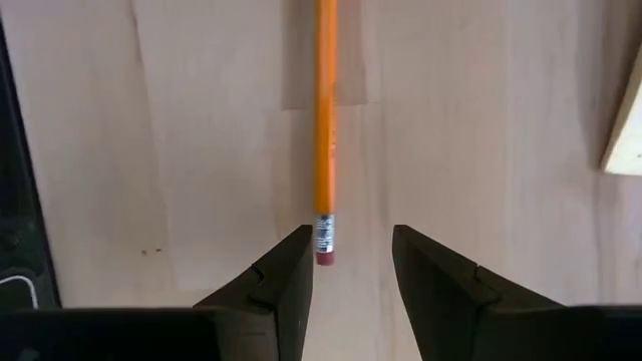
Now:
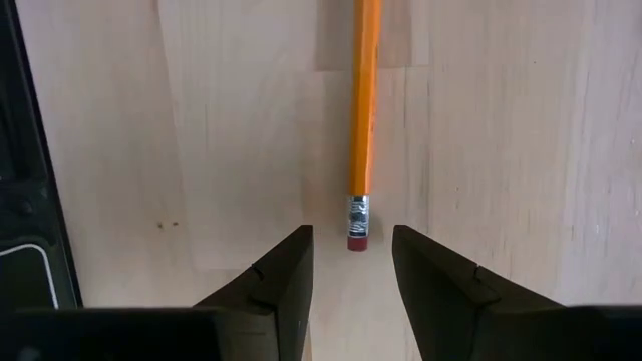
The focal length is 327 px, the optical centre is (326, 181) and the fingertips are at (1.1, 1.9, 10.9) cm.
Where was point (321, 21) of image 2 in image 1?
[285, 67]
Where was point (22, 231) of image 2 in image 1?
[9, 263]
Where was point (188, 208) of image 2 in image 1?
[170, 235]
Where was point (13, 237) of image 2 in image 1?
[2, 269]
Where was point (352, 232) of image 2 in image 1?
[320, 248]
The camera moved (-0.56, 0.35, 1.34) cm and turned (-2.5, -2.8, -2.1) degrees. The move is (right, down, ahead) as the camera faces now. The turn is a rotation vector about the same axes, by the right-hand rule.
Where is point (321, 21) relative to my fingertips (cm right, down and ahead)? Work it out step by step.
Same point in image 1: (285, 67)
Lens distortion: small
Corrected for the turn = (285, 67) rotated by (2.5, 2.8, 2.1) degrees = (305, 50)
Shift in y = 50 - 21 = 29 px
Pixels from centre = 50 - 181 = -131 px
Depth = (focal length * move down - pixels from centre * move ahead) / shift = (327 * 0.35 - (-131) * 1.34) / 29 = (114.45 - (-175.54)) / 29 = 289.99 / 29 = 10.0 cm
Right of the camera = (x - centre x) * depth / focal length = (321 - 326) * 10.0 / 327 = -0.2 cm
Down from the camera = (y - centre y) * depth / focal length = (21 - 181) * 10.0 / 327 = -4.9 cm
From the fingertips = (right, down, depth) - fingertips = (-0.2, -4.9, 10.0) - (1.1, 1.9, 10.9) = (-1.3, -6.8, -0.9) cm
Would the fingertips close on that exact spot? no
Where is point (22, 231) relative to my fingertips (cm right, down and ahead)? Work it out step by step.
Same point in image 1: (9, 263)
Lens distortion: small
Corrected for the turn = (9, 263) rotated by (2.5, 2.8, 2.1) degrees = (39, 234)
Shift in x = 39 - 22 = 17 px
Pixels from centre = 39 - 326 = -287 px
Depth = (focal length * move right - pixels from centre * move ahead) / shift = (327 * (-0.56) - (-287) * 1.34) / 17 = (-183.12 - (-384.58)) / 17 = 201.46 / 17 = 11.9 cm
Right of the camera = (x - centre x) * depth / focal length = (22 - 326) * 11.9 / 327 = -11.1 cm
Down from the camera = (y - centre y) * depth / focal length = (231 - 181) * 11.9 / 327 = 1.8 cm
From the fingertips = (right, down, depth) - fingertips = (-11.1, 1.8, 11.9) - (1.1, 1.9, 10.9) = (-12.2, -0.1, 1.0) cm
Would the fingertips close on that exact spot? no
